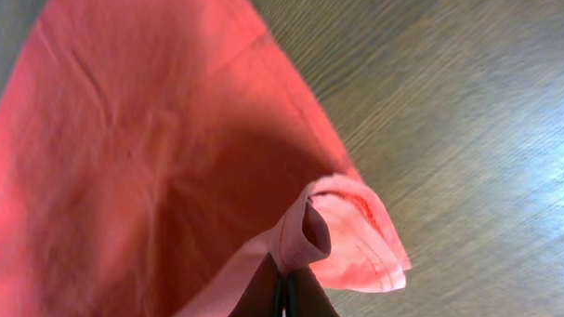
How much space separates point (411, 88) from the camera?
18.9 cm

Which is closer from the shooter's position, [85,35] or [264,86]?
[264,86]

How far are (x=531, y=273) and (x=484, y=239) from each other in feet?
0.11

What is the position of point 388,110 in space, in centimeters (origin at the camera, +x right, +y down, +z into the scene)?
(7.0, -3.1, 19.5)

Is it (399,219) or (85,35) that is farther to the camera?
(85,35)

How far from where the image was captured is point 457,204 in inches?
7.59

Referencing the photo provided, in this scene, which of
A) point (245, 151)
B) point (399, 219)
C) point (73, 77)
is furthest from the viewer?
point (73, 77)

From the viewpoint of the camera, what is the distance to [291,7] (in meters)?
0.20

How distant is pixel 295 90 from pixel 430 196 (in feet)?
0.38

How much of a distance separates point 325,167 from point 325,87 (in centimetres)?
5.6

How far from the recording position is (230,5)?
21.6 centimetres

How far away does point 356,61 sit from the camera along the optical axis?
19.6cm

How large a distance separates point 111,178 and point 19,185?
0.14m

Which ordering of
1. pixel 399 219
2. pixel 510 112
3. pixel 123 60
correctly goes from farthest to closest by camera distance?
pixel 123 60
pixel 399 219
pixel 510 112

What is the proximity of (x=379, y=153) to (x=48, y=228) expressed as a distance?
36.3cm

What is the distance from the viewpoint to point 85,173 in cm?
30.0

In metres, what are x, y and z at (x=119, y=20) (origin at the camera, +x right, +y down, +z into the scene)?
(-0.136, -0.115, 0.251)

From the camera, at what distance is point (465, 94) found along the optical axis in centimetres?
17.9

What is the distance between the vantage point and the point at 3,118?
326 mm

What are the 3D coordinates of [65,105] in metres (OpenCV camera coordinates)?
(-0.210, -0.051, 0.291)

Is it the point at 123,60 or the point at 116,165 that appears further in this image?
the point at 116,165

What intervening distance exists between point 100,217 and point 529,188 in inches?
14.09

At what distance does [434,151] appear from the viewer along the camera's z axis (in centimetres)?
19.1
